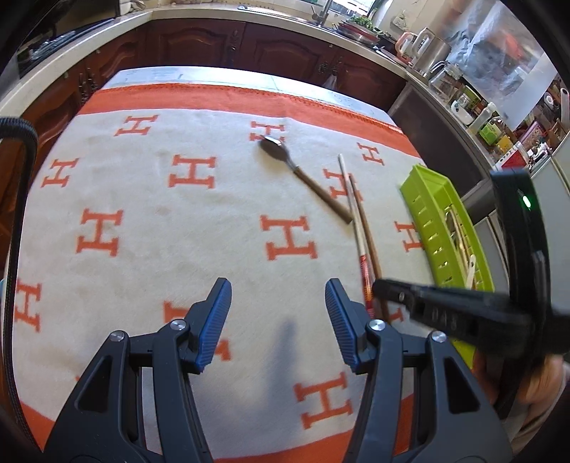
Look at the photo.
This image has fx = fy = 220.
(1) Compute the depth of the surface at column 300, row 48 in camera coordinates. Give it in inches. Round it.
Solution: About 23 in.
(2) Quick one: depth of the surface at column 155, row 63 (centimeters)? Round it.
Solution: About 54 cm.
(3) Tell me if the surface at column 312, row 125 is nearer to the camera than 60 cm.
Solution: Yes.
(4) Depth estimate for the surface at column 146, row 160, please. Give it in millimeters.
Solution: About 181 mm.
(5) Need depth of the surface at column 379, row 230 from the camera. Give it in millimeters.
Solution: About 224 mm.
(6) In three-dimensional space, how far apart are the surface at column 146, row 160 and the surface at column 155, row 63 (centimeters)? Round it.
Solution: About 71 cm.
